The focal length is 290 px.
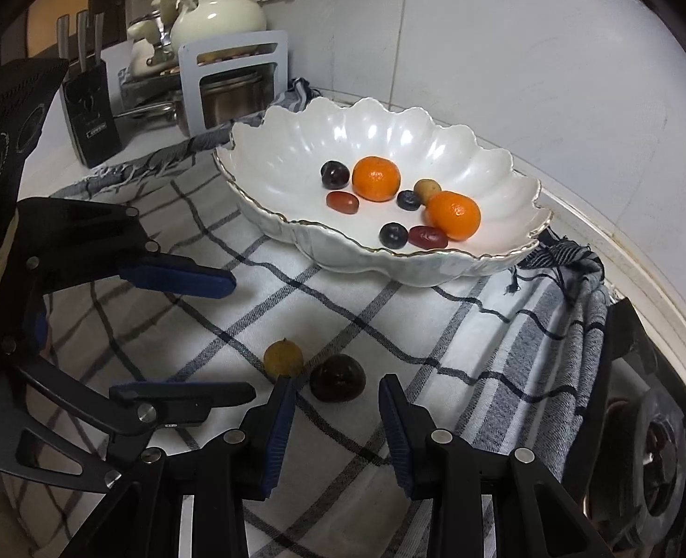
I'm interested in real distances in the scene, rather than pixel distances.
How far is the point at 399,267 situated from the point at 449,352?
66 mm

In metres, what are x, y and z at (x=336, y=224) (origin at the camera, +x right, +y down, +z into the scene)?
(-0.005, -0.045, 0.234)

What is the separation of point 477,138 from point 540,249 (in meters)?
0.168

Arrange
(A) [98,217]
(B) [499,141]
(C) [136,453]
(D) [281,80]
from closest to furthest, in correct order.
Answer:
(C) [136,453] < (A) [98,217] < (B) [499,141] < (D) [281,80]

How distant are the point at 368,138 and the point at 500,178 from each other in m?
0.158

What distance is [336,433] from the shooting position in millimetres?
133

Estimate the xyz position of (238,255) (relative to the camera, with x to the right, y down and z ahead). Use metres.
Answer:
(-0.081, -0.019, 0.213)

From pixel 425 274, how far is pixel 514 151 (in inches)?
10.25

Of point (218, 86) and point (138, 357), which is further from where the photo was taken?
point (218, 86)

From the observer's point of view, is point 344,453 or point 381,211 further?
point 381,211

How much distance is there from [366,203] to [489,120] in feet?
0.665

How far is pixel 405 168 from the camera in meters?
0.309

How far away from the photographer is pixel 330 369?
0.138 meters

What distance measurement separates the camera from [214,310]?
178mm

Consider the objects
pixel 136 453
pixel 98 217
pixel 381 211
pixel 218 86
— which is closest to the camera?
pixel 136 453

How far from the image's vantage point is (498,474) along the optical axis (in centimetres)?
5.8

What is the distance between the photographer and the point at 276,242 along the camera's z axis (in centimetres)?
22.3

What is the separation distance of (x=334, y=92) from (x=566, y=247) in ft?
1.285

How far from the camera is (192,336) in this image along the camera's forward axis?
16.3 cm

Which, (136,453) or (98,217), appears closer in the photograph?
(136,453)

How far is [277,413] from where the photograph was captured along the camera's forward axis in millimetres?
87

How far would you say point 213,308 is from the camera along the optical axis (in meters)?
0.179

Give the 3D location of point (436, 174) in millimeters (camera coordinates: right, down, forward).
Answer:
(106, -121, 302)
